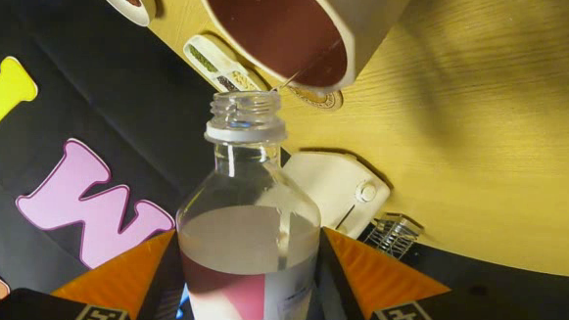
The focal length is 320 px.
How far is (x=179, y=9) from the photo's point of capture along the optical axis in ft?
1.392

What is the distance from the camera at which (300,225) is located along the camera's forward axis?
11.8 centimetres

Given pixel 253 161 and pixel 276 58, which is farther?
pixel 276 58

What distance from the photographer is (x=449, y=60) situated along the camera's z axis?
8.46 inches

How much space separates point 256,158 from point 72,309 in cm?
8.7

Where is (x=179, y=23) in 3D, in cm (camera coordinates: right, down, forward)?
(-18.1, -26.6, 48.5)

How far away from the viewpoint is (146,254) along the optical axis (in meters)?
0.117

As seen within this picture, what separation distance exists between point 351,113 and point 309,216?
0.315 metres

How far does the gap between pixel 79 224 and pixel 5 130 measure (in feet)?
1.103

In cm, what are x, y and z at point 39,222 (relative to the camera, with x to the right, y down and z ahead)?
(-60.3, 21.9, 62.9)

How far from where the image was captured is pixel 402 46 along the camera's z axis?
0.770 ft

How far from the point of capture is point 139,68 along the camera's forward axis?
2.228ft

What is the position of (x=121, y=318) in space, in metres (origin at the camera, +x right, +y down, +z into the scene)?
(-0.042, 0.053, 0.070)

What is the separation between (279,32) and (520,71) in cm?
17.5

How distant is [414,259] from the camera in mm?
972

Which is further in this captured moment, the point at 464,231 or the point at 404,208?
the point at 404,208

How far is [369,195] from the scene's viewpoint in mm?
470

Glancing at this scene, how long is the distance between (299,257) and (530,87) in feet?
0.685

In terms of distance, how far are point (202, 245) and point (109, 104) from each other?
0.694 m

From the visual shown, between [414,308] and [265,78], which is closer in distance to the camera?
[414,308]

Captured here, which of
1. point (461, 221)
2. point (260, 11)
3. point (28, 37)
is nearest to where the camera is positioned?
point (260, 11)

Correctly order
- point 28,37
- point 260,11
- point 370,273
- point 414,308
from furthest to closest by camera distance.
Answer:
point 28,37
point 260,11
point 370,273
point 414,308

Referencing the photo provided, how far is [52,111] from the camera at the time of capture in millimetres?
620
